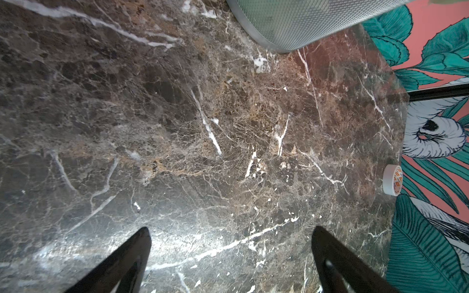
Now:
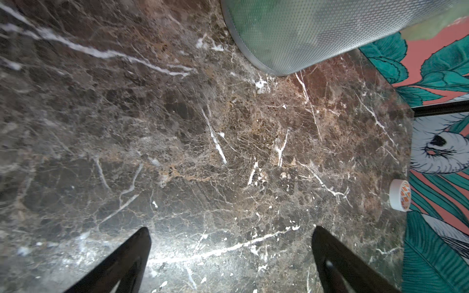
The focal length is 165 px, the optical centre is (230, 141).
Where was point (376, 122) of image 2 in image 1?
[375, 107]
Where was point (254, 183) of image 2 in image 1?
[252, 175]
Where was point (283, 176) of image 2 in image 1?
[283, 166]
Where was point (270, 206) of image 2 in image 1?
[268, 199]
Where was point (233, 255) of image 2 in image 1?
[230, 253]
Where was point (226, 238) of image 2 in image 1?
[221, 236]
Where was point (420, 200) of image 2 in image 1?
[409, 183]
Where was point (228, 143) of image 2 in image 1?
[223, 131]
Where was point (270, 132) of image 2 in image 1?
[270, 118]
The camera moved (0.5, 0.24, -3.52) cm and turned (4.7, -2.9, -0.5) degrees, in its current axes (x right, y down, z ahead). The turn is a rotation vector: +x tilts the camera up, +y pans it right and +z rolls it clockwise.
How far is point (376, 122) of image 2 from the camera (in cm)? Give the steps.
In image 1: (375, 107)
Lens distortion: small
With the camera's turn undone = (375, 107) rotated by (-4.7, 2.9, 0.5) degrees = (389, 121)
Parallax in x = 389 - 376 = 13 px
Pixels from centre = 389 - 230 = 159 px
Depth = (focal length * move right - pixels from centre * move ahead) / parallax = (165 * 0.5 - 159 * (-3.52)) / 13 = (82.5 - (-559.68)) / 13 = 642.18 / 13 = 49.4 cm
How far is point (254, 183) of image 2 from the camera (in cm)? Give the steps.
In image 1: (252, 175)
Lens distortion: small
With the camera's turn undone = (252, 175) rotated by (-4.7, 2.9, 0.5) degrees = (261, 190)
Parallax in x = 261 - 254 = 7 px, too small to triangulate
Depth ~ 27.9 cm
